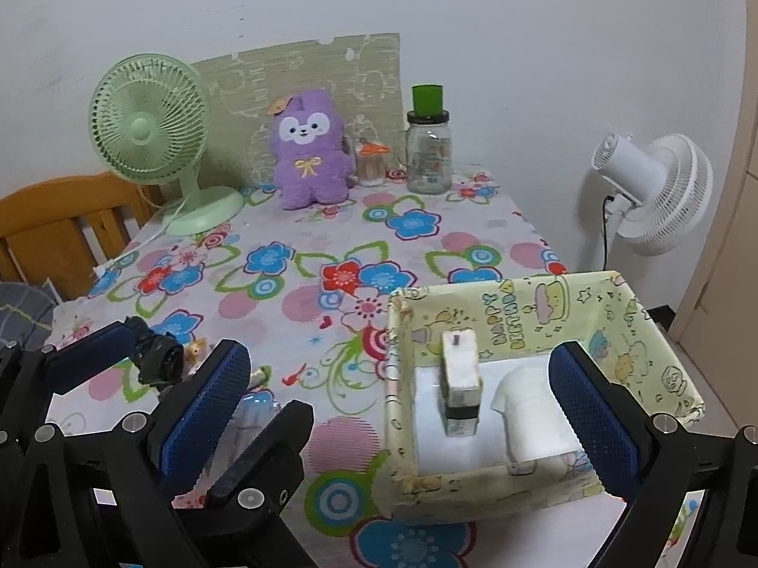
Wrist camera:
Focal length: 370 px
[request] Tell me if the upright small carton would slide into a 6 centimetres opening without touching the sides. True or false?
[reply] true
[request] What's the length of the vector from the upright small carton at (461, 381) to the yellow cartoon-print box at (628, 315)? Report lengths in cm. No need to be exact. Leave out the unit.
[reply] 14
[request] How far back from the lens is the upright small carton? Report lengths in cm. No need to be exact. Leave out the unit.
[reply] 22
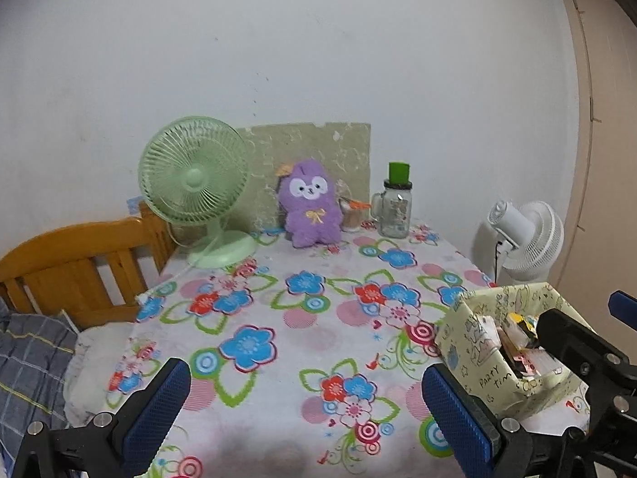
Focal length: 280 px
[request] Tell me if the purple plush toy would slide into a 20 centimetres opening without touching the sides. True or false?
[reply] true
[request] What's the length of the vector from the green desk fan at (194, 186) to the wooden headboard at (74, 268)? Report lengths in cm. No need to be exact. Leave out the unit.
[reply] 59
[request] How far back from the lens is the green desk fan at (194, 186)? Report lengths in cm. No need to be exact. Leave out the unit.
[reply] 45
